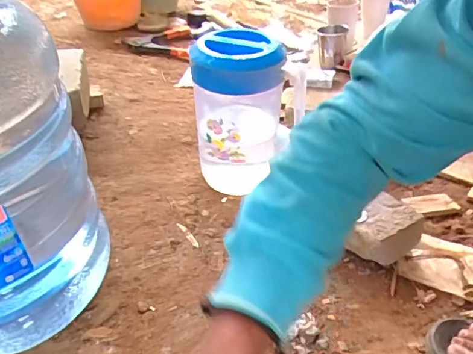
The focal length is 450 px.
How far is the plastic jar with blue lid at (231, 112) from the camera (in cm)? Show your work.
Edges: (237, 27), (237, 196)
Physical span ≈ 30.3 cm
Apparent span = 196 - 27 = 169 px
Depth = focal length × physical span / apparent span = 450 × 30.3 / 169 = 80.7 cm
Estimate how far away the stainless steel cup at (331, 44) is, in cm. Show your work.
Edges: (333, 24), (333, 68)
Physical span ≈ 9.9 cm
Apparent span = 68 - 24 = 44 px
Depth = focal length × physical span / apparent span = 450 × 9.9 / 44 = 101.2 cm
